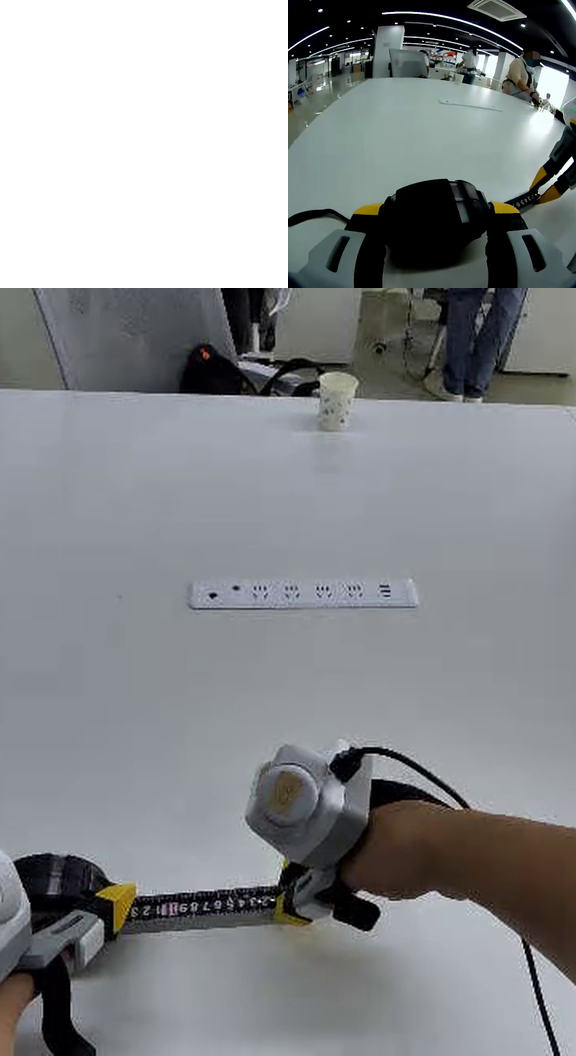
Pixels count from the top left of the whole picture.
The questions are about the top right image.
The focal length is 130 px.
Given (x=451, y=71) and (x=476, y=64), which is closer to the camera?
(x=476, y=64)

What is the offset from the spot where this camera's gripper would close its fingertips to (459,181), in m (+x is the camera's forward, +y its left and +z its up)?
(-0.033, -0.007, 0.035)

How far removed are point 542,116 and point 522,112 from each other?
36.7 centimetres

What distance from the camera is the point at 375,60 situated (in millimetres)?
2827

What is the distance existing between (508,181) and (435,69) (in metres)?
3.012

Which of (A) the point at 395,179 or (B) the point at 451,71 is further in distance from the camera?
(B) the point at 451,71

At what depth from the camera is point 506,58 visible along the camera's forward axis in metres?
3.772

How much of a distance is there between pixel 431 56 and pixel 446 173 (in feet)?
19.945

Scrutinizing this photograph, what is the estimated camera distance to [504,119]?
0.442 meters

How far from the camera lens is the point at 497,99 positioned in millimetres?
723

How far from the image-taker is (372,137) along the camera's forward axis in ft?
0.814

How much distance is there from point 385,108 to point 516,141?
16.35 inches

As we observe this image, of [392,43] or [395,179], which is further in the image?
[392,43]

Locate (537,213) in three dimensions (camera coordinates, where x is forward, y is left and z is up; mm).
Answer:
(133, -177, -119)

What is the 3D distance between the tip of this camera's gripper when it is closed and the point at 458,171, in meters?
0.096

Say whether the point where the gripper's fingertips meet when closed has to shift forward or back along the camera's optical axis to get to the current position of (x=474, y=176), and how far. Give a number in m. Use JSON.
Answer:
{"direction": "forward", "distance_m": 0.084}

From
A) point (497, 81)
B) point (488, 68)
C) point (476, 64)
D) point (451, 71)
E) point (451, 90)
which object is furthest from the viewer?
point (488, 68)

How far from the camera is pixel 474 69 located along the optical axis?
220.9 cm

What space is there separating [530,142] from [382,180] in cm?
43.0

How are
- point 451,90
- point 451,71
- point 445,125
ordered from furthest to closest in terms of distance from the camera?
point 451,71, point 451,90, point 445,125

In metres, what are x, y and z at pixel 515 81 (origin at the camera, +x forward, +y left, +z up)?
(1.030, -0.886, 0.681)

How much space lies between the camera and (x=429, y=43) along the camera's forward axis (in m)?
4.691

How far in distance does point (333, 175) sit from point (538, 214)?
0.347 m

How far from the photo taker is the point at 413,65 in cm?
103.9

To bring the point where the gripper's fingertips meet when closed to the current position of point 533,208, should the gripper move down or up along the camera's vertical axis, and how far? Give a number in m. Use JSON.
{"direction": "down", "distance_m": 0.049}

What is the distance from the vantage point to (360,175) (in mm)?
169

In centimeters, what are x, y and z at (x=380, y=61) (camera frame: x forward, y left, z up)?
(291.0, 152.9, 238.8)
